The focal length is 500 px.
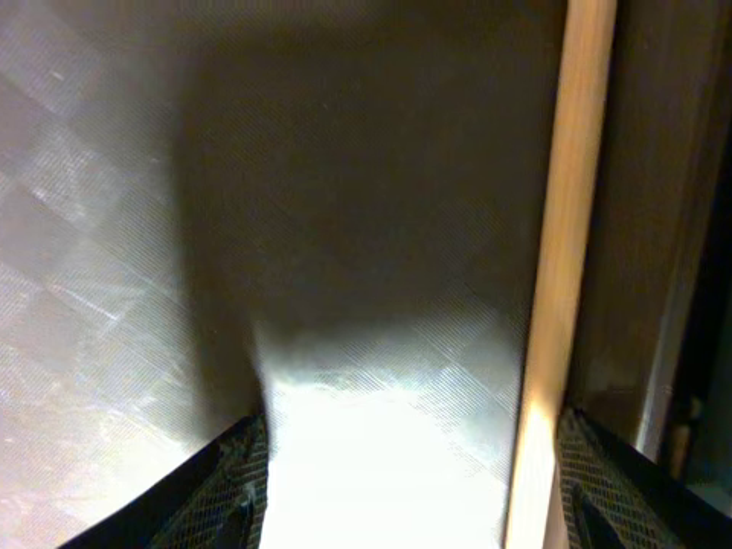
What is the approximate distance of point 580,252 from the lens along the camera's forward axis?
8.1 centimetres

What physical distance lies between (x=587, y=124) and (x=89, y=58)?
0.075m

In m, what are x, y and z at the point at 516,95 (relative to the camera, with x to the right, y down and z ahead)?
(0.024, -0.028, 0.076)

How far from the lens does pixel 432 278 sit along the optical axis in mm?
86

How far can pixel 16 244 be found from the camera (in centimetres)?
8.4

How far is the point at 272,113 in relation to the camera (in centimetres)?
7.7

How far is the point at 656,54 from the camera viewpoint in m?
0.070

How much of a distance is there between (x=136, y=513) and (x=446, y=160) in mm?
66

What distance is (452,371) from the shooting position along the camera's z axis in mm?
92

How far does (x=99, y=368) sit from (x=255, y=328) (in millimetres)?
28

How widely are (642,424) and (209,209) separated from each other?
0.086 metres

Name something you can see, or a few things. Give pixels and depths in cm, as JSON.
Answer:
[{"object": "wooden chopstick", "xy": [561, 229], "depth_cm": 8.0}]

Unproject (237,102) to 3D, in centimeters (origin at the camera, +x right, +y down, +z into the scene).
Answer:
(-1.9, -2.6, 7.7)

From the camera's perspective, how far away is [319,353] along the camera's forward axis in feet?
0.298

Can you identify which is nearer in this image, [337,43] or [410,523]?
[337,43]

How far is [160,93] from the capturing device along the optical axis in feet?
0.249

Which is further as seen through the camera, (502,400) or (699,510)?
(502,400)

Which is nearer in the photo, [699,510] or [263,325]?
[699,510]
